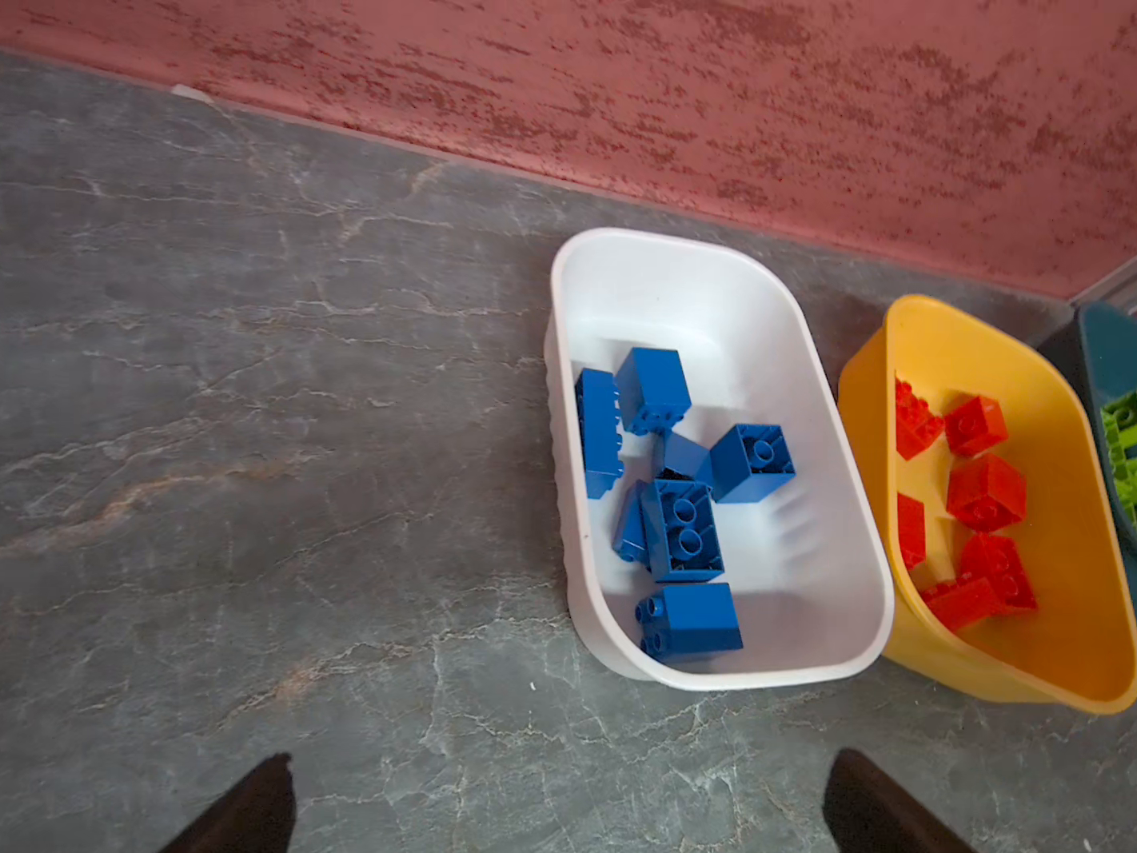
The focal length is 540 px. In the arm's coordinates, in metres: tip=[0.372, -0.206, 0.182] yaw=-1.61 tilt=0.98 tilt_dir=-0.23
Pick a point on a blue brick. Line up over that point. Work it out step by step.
Blue brick: at (751, 457)
Spot straight below the gripper: (450, 787)
Error right in the picture ≈ 0.153 m
Error up in the picture ≈ 0.155 m
Picture right, in the arm's axes = (cos(yaw), sin(yaw)) = (cos(-1.61), sin(-1.61)) = (-0.039, -0.999)
Picture up, in the arm's axes = (-sin(yaw), cos(yaw)) = (0.999, -0.039)
Move = error right · picture right + error up · picture up = 0.153 · (-0.039, -0.999) + 0.155 · (0.999, -0.039) = (0.149, -0.159) m
Goal = tip + move = (0.372, -0.206) + (0.149, -0.159) = (0.521, -0.365) m
Distance to move = √(0.149² + (-0.159)²) = 0.218 m
Lined up before the move (within 0.02 m)? 0.218 ≥ 0.02, so no
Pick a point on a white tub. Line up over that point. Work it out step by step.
White tub: at (692, 297)
Spot straight below the gripper: (450, 787)
Error right in the picture ≈ 0.133 m
Error up in the picture ≈ 0.271 m
Picture right, in the arm's axes = (cos(yaw), sin(yaw)) = (cos(-1.61), sin(-1.61)) = (-0.039, -0.999)
Picture up, in the arm's axes = (-sin(yaw), cos(yaw)) = (0.999, -0.039)
Move = error right · picture right + error up · picture up = 0.133 · (-0.039, -0.999) + 0.271 · (0.999, -0.039) = (0.266, -0.143) m
Goal = tip + move = (0.372, -0.206) + (0.266, -0.143) = (0.638, -0.349) m
Distance to move = √(0.266² + (-0.143)²) = 0.302 m
Lined up before the move (within 0.02 m)? 0.302 ≥ 0.02, so no
